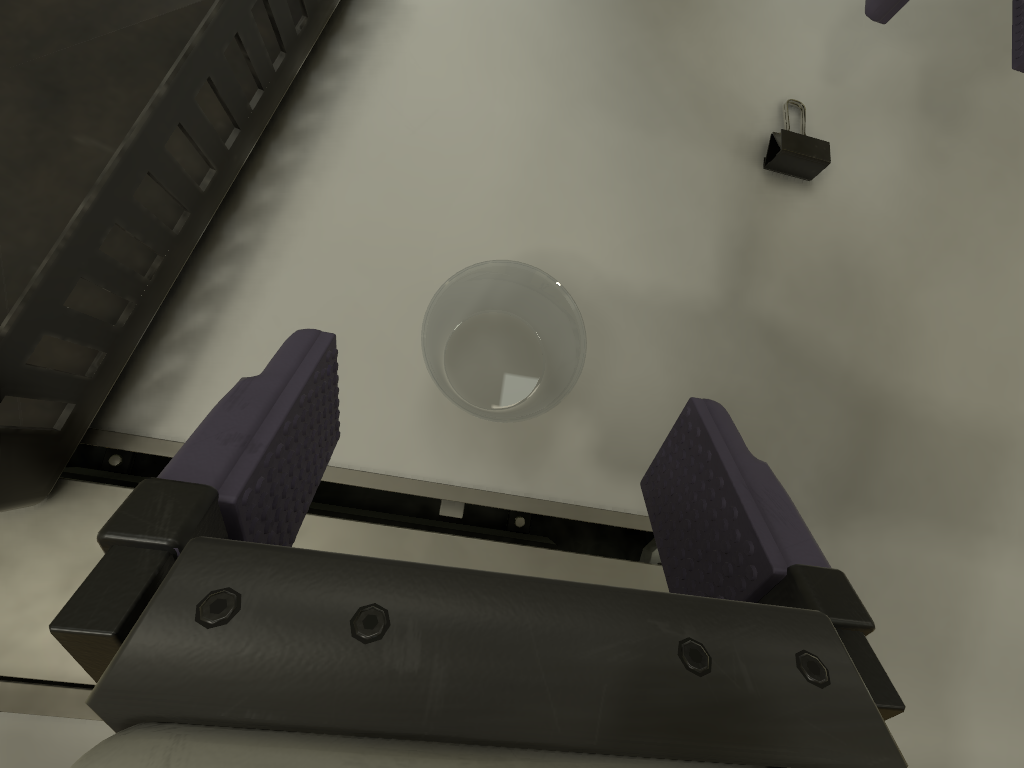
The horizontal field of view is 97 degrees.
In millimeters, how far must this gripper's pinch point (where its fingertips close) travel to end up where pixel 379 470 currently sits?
117

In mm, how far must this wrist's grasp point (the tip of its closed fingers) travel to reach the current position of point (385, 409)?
115

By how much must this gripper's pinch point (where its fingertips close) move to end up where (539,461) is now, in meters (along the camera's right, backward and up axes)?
(0.015, -0.104, -0.030)

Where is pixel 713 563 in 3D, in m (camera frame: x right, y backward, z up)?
(0.046, -0.103, -0.041)

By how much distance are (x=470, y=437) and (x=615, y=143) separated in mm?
193

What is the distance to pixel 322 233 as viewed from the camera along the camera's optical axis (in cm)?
23.6

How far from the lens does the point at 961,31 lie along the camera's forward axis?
32.4cm

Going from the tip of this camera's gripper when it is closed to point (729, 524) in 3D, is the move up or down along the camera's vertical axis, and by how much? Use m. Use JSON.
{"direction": "down", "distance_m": 0.021}

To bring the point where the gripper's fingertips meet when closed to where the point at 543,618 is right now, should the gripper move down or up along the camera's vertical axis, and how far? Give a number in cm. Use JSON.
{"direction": "down", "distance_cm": 2.2}

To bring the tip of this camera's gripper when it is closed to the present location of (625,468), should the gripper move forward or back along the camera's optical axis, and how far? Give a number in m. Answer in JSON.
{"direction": "forward", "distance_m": 0.110}

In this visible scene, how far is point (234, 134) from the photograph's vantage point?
0.716ft

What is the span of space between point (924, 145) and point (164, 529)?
1.451 feet

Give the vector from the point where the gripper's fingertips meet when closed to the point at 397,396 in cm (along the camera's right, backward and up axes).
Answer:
(-5.7, -9.8, 0.3)

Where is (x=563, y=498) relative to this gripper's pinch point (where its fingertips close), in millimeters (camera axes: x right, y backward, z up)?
(28, -103, -49)

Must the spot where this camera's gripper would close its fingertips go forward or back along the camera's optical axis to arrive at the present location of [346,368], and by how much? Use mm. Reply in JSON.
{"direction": "forward", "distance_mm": 97}

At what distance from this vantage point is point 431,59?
0.854 ft

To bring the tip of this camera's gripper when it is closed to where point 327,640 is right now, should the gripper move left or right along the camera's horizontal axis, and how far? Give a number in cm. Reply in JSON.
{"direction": "left", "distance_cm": 2.1}

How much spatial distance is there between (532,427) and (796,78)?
289mm

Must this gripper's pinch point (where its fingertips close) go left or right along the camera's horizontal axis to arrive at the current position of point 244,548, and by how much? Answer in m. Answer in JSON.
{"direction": "left", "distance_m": 0.034}

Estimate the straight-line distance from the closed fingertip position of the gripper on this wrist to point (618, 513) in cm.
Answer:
13.2
